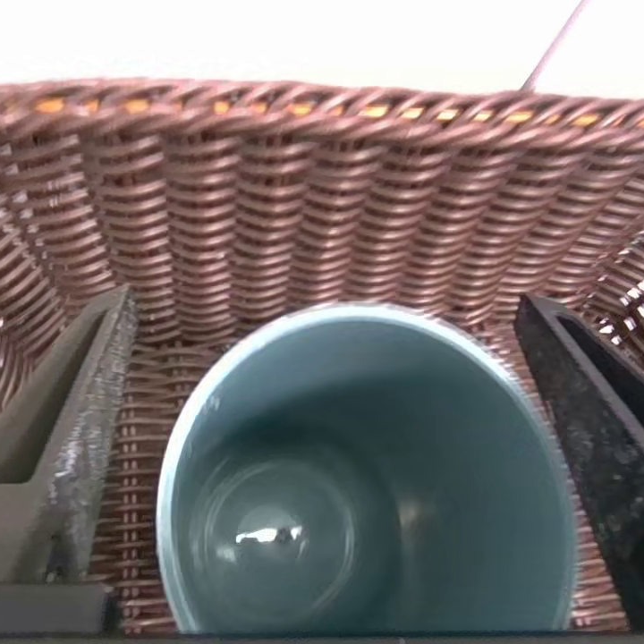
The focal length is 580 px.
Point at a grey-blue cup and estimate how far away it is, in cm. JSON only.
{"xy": [366, 506], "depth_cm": 18.5}
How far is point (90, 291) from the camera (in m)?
0.19
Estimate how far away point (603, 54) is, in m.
0.15
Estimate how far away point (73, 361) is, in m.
0.10
